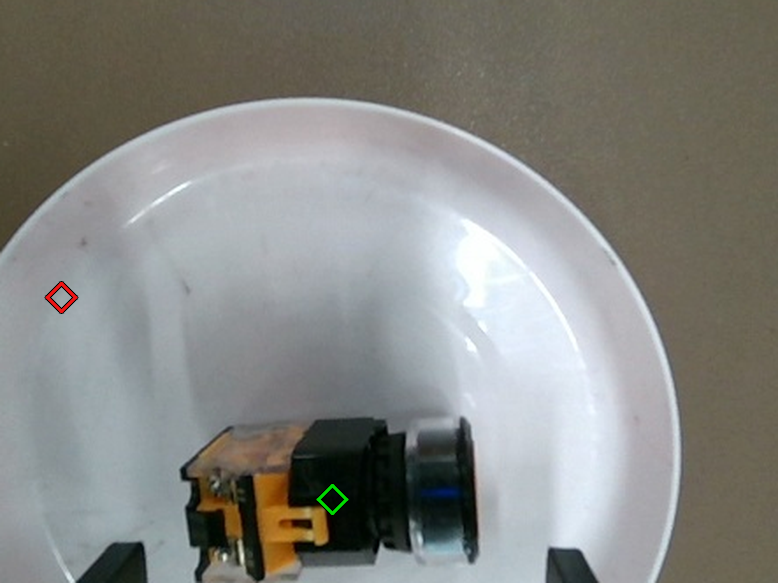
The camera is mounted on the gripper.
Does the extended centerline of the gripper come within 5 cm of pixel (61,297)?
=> no
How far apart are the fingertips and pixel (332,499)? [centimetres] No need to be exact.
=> ~2 cm
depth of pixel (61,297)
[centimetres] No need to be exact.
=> ~17 cm
